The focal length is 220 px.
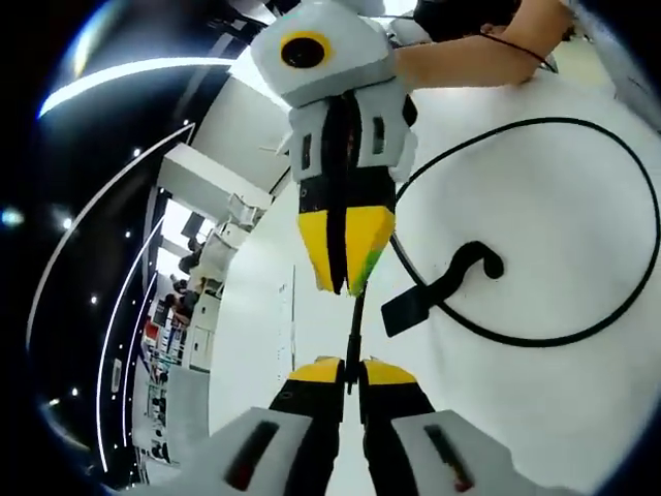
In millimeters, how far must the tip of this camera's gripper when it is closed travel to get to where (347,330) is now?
113

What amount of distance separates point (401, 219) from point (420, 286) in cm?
9.1

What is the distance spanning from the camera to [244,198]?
12.131ft

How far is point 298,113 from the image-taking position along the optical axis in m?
0.130

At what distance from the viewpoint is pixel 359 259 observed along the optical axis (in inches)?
4.41

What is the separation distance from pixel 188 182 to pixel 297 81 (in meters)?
4.386

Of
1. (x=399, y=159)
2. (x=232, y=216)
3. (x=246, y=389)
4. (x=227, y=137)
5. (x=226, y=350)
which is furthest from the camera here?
(x=227, y=137)

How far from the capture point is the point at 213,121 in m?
3.487

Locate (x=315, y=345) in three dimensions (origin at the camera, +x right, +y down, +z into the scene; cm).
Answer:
(-4.1, 11.7, 25.8)

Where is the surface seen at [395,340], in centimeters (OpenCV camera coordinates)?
(4.3, 7.8, 18.3)

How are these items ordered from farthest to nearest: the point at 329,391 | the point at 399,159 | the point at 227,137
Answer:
the point at 227,137
the point at 399,159
the point at 329,391

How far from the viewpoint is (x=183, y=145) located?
303.6 cm

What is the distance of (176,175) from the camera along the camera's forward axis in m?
2.921

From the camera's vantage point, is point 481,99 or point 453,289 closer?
point 453,289

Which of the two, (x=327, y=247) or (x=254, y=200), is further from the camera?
(x=254, y=200)

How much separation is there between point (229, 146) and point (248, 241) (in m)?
4.596

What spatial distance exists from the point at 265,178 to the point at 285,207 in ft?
15.782

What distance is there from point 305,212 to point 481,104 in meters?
0.296

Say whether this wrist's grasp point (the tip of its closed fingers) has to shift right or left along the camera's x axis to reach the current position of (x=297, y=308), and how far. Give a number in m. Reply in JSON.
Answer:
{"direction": "left", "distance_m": 0.075}

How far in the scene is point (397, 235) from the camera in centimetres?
23.9

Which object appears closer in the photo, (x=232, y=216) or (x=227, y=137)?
(x=232, y=216)

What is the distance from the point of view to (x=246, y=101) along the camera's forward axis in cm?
335.9

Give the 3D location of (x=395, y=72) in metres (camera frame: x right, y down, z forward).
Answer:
(0.030, -0.113, 0.099)

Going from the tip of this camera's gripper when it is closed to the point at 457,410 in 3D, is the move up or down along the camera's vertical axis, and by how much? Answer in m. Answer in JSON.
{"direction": "down", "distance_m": 0.063}

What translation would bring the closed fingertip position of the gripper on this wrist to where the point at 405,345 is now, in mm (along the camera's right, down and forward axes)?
(53, 29, 49)

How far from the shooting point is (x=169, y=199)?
4289 millimetres

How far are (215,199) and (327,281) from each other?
14.340 ft
